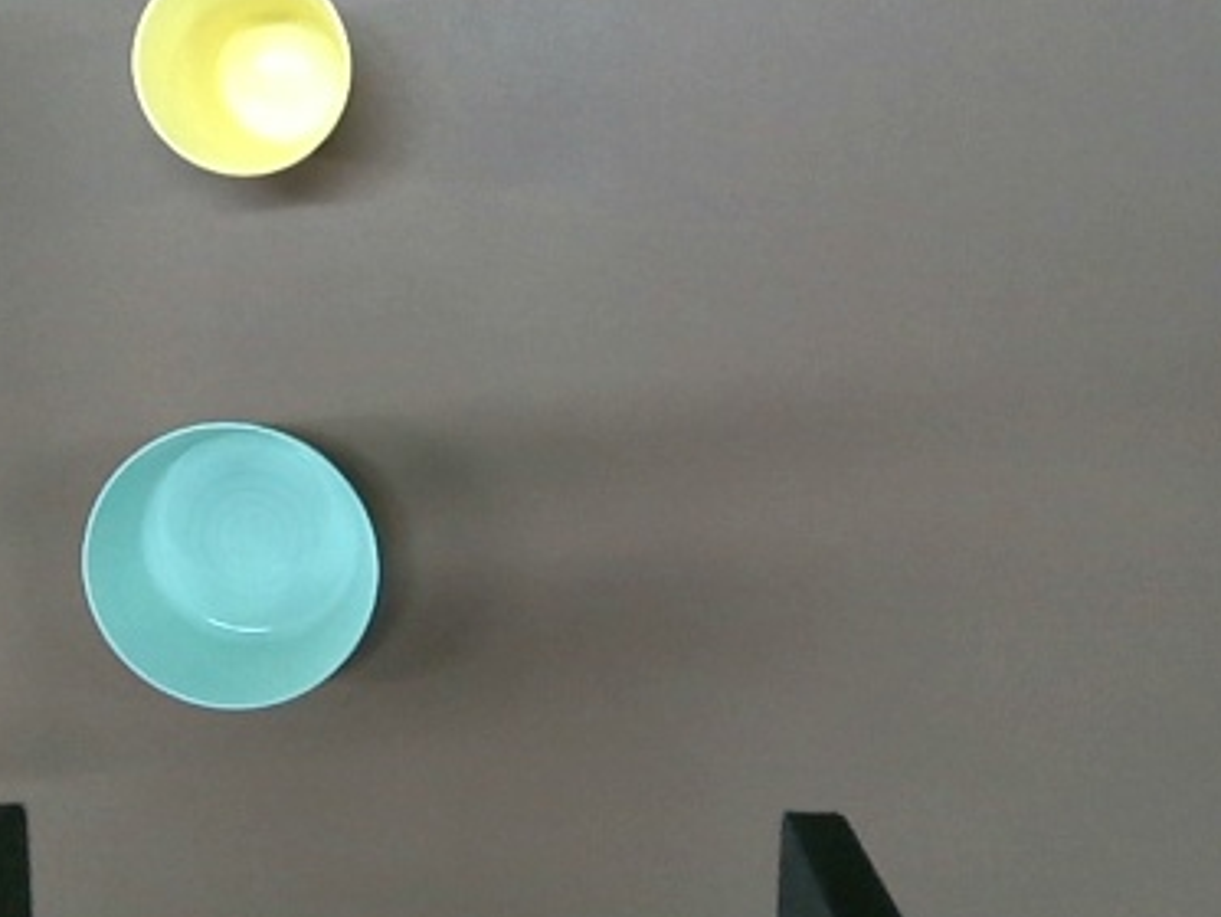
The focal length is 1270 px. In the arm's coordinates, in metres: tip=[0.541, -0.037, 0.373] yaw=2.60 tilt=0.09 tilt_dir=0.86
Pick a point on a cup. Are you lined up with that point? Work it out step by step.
Cup: pixel (243, 70)
Going straight down, the gripper lands at: (480, 338)
Gap right in the picture ~ -0.095 m
Gap up in the picture ~ 0.115 m
Picture right, in the arm's axes = (cos(yaw), sin(yaw)) = (cos(2.60), sin(2.60)) = (-0.857, 0.516)
Picture up, in the arm's axes = (-sin(yaw), cos(yaw)) = (-0.516, -0.857)
Move = gap right * picture right + gap up * picture up = -0.095 * (-0.857, 0.516) + 0.115 * (-0.516, -0.857) = (0.022, -0.148) m
New position = tip + move = (0.541, -0.037) + (0.022, -0.148) = (0.563, -0.185) m
Length of the move = sqrt(0.022**2 + (-0.148)**2) = 0.150 m
Lined up (within 0.02 m)? 0.150 >= 0.02, so no
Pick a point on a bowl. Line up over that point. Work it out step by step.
Bowl: pixel (230, 564)
Going straight down, the gripper lands at: (480, 338)
Gap right in the picture ~ -0.113 m
Gap up in the picture ~ -0.098 m
Picture right, in the arm's axes = (cos(yaw), sin(yaw)) = (cos(2.60), sin(2.60)) = (-0.857, 0.516)
Picture up, in the arm's axes = (-sin(yaw), cos(yaw)) = (-0.516, -0.857)
Move = gap right * picture right + gap up * picture up = -0.113 * (-0.857, 0.516) + (-0.098) * (-0.516, -0.857) = (0.147, 0.026) m
New position = tip + move = (0.541, -0.037) + (0.147, 0.026) = (0.688, -0.011) m
Length of the move = sqrt(0.147**2 + 0.026**2) = 0.149 m
Lined up before the move (within 0.02 m)? 0.149 >= 0.02, so no
